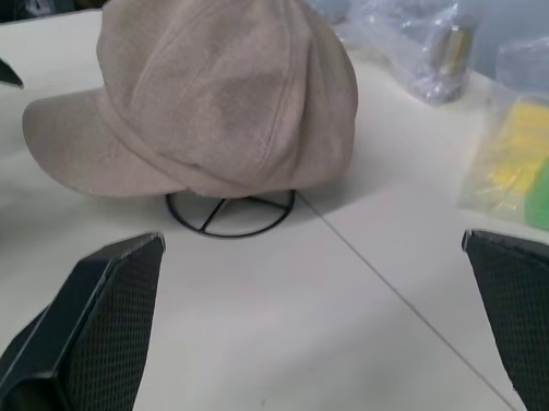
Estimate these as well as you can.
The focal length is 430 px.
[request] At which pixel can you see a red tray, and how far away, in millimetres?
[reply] This photo doesn't show any red tray.
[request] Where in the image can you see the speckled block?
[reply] I can't tell, because I don't see any speckled block.
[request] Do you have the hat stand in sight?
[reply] yes
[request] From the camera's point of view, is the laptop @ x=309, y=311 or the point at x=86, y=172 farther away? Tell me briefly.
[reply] I don't see the laptop anywhere in the frame.
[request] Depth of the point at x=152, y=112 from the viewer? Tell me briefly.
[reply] Seen from the camera, the point at x=152, y=112 lies at a depth of 280 mm.
